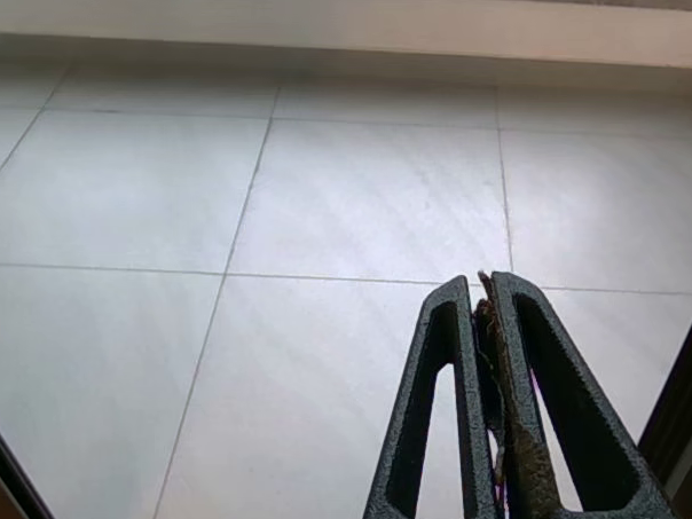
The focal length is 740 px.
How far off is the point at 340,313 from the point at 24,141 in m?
0.944

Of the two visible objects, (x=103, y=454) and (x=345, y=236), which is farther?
(x=345, y=236)

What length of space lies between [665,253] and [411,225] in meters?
0.553

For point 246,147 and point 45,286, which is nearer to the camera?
point 45,286

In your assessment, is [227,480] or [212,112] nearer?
[227,480]

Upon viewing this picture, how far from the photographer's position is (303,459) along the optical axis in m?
1.209

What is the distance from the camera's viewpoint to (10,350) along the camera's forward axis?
1.407 metres

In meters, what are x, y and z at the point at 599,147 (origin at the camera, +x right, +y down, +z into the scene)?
(0.638, -0.280, 1.828)

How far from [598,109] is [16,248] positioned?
144.3 cm

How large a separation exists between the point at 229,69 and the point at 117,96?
1.002 feet

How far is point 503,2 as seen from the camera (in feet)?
6.264

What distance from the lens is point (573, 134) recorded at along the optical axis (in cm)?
187.0

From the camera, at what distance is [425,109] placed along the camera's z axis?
1.954 meters

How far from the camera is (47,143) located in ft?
6.104

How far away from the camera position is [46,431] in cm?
127.7

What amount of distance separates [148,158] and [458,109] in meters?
0.786

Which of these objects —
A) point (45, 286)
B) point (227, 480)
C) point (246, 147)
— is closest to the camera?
point (227, 480)

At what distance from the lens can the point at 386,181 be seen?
5.717ft

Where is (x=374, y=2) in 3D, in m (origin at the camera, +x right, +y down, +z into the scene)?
(0.076, -0.650, 1.946)

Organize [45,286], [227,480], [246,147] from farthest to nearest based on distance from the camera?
[246,147] → [45,286] → [227,480]

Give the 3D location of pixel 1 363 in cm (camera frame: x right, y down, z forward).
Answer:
(-61.6, 19.2, 138.1)

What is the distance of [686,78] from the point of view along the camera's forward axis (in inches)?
78.23

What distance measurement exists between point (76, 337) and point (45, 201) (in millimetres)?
424
